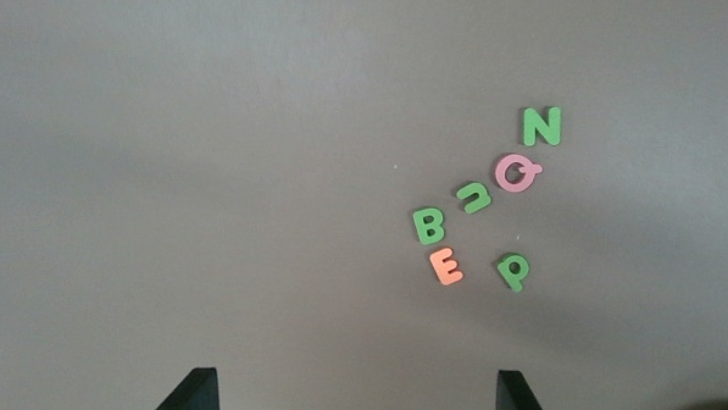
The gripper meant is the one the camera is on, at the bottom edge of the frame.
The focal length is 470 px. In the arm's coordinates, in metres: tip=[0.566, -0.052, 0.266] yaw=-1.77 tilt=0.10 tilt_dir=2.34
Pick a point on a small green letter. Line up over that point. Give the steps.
Small green letter: at (427, 219)
Going straight down, the gripper lands at: (393, 234)
Gap right in the image ≈ 0.031 m
Gap up in the image ≈ 0.013 m
Image right, in the arm's axes = (cos(yaw), sin(yaw)) = (cos(-1.77), sin(-1.77)) = (-0.198, -0.980)
Image up, in the arm's axes = (-sin(yaw), cos(yaw)) = (0.980, -0.198)
Move = gap right × image right + gap up × image up = 0.031 × (-0.198, -0.980) + 0.013 × (0.980, -0.198) = (0.007, -0.033) m
Target = tip + move = (0.566, -0.052) + (0.007, -0.033) = (0.573, -0.085) m
Distance to move = √(0.007² + (-0.033)²) = 0.034 m
Lined up before the move (within 0.02 m)? 0.034 ≥ 0.02, so no
